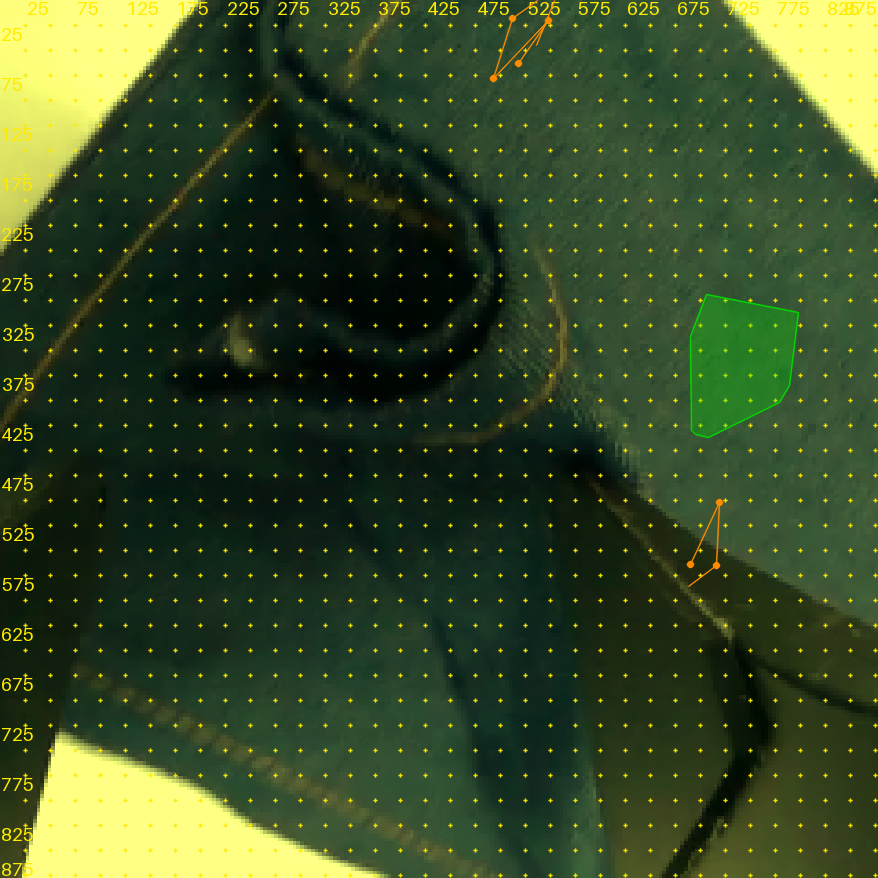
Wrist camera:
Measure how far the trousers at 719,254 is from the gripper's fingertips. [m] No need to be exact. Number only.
0.08
